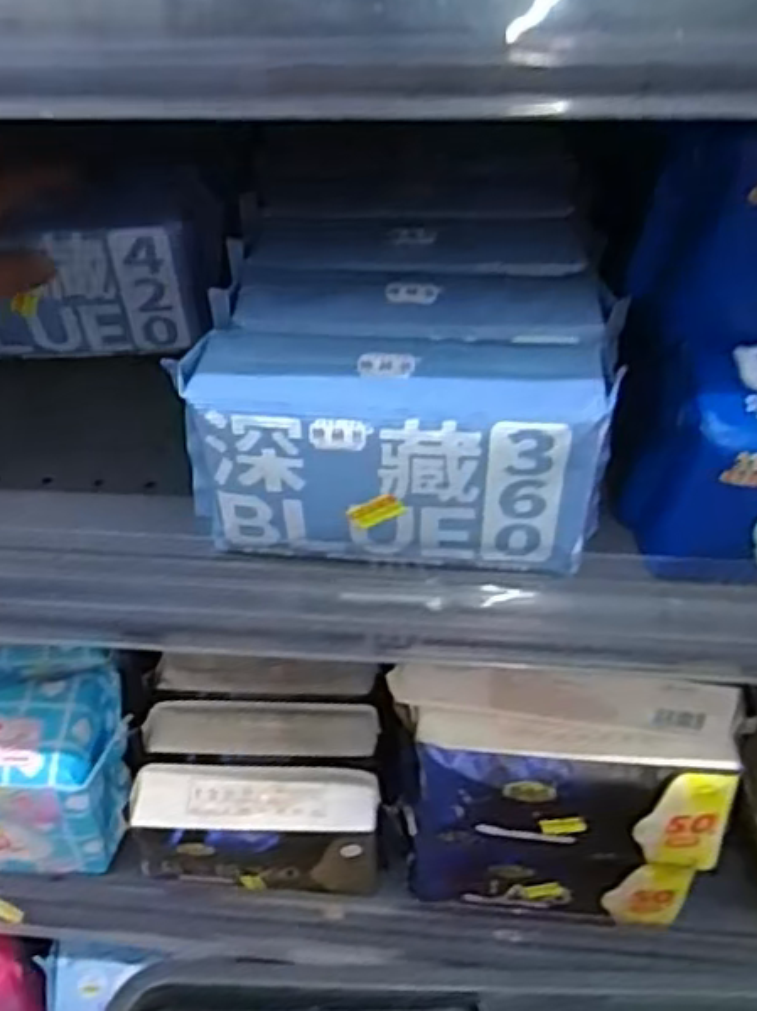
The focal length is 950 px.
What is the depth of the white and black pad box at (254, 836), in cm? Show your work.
Opposite edges: (129, 824), (377, 832)
Actual size: about 15.8 cm
Size in the image = sqrt((377 - 129)^2 + (832 - 824)^2) = 248 px
Depth = focal length * actual size / size in the image = 950 * 15.8 / 248 = 60.5 cm
